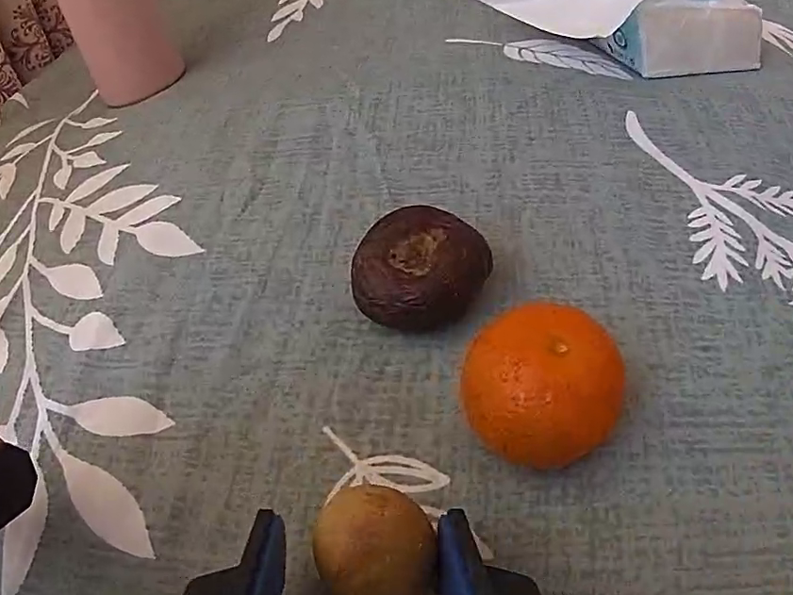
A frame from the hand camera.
The dark brown fruit at column 421, row 265 has a width of 4 centimetres.
Between the orange fruit at column 542, row 375 and the dark brown fruit at column 421, row 265, the one that lies farther from the camera is the dark brown fruit.
The 3D distance between the dark brown fruit at column 421, row 265 and the orange fruit at column 542, row 375 comes to 6 centimetres.
